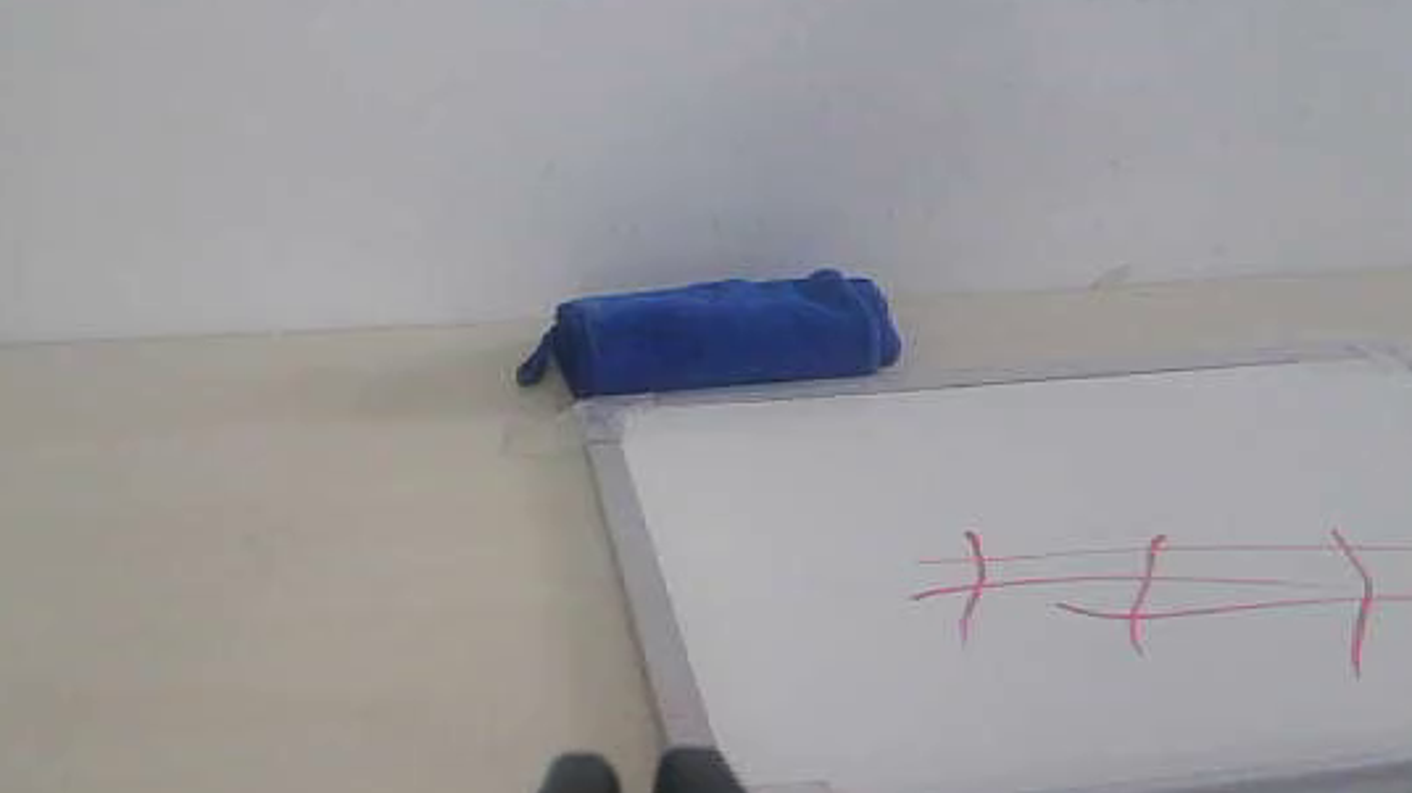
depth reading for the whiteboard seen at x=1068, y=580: 47.2 cm
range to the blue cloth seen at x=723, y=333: 59.1 cm
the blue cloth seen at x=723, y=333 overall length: 17.2 cm
